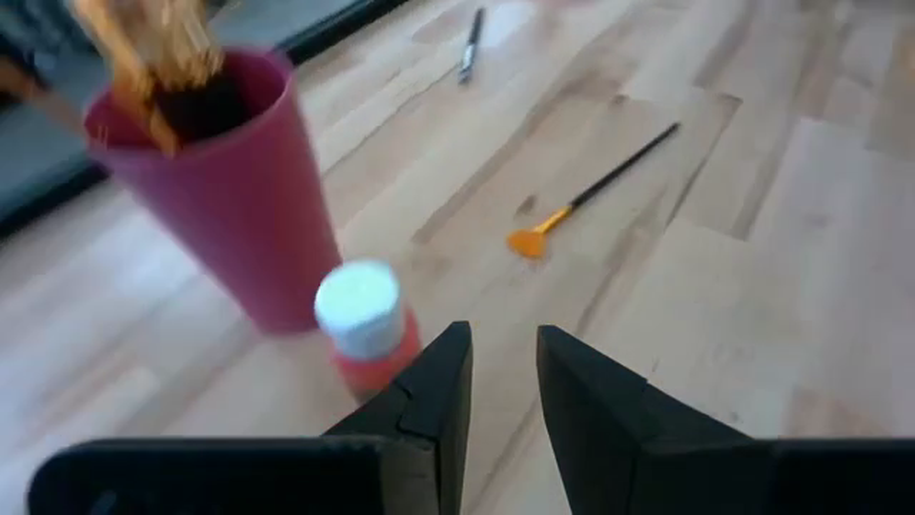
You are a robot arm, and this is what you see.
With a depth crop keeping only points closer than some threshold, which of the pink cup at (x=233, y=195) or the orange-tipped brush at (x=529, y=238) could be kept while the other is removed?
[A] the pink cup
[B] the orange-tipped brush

[A]

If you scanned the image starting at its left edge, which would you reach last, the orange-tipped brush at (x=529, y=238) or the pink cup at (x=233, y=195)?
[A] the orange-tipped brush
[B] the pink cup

[A]

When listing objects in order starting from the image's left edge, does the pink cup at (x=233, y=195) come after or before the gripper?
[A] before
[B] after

[A]

